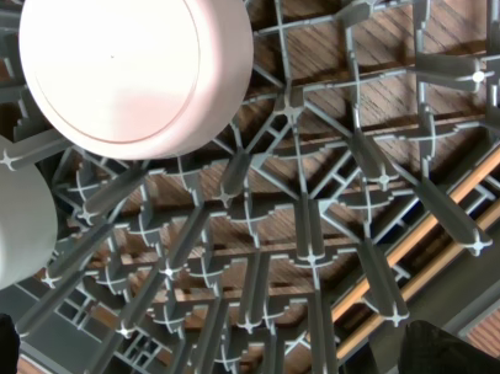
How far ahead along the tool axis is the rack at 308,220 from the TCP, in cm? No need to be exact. 14 cm.
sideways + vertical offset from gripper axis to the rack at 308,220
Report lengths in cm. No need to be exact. 6 cm right, then 5 cm down.
